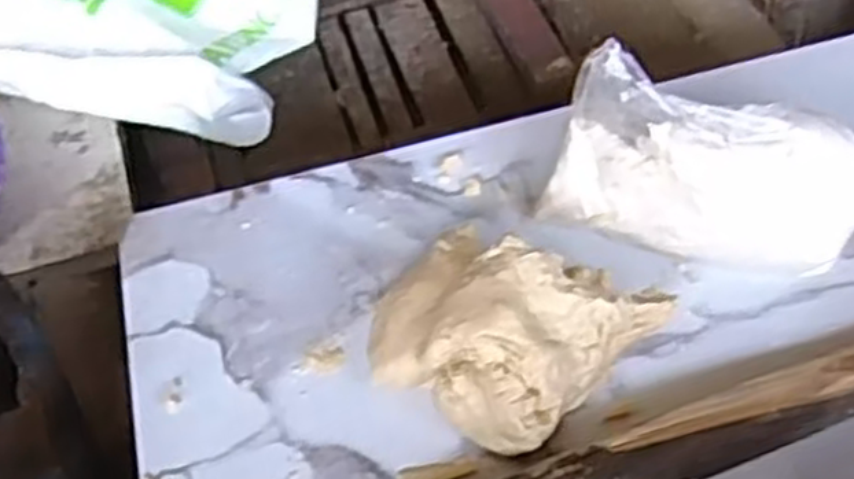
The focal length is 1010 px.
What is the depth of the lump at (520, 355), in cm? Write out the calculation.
Edge pixels: (410, 266), (596, 390)
Real size ≈ 11.3 cm
Size in the image = √((596 - 410)² + (390 - 266)²) = 224 px
Distance = focal length · real size / size in the image = 1010 · 11.3 / 224 = 51.0 cm
